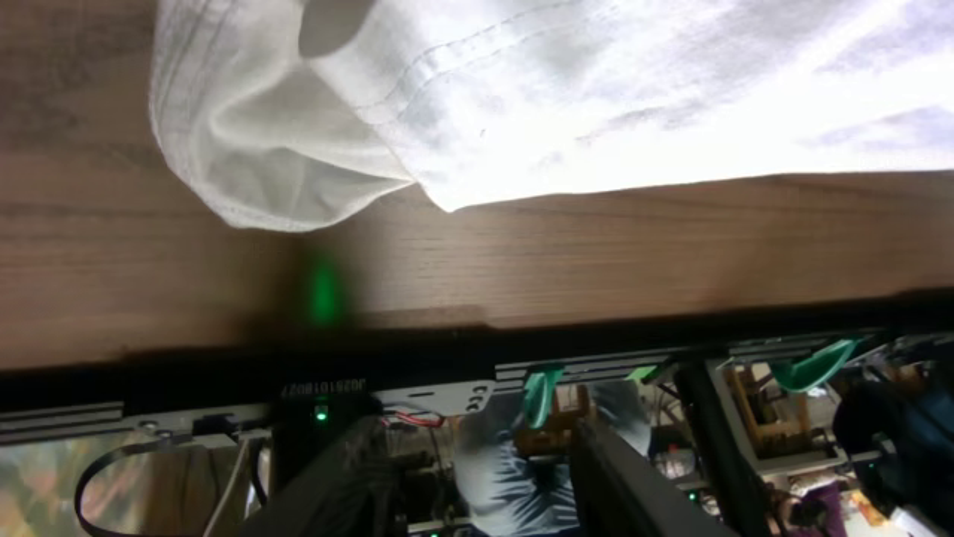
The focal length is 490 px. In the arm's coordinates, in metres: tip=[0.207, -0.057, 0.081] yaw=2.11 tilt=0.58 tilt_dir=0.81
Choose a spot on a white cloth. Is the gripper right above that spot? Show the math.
White cloth: at (468, 133)
Where the gripper would land: (440, 206)
Error right in the image ≈ 0.008 m
Error up in the image ≈ 0.025 m
Image right, in the arm's axes = (cos(yaw), sin(yaw)) = (cos(2.11), sin(2.11)) = (-0.513, 0.858)
Image up, in the arm's axes = (-sin(yaw), cos(yaw)) = (-0.858, -0.513)
Move = error right · image right + error up · image up = 0.008 · (-0.513, 0.858) + 0.025 · (-0.858, -0.513) = (-0.026, -0.006) m
Target = tip + move = (0.207, -0.057) + (-0.026, -0.006) = (0.181, -0.063) m
Distance to move = √((-0.026)² + (-0.006)²) = 0.027 m
Lined up (within 0.02 m)? 0.027 ≥ 0.02, so no
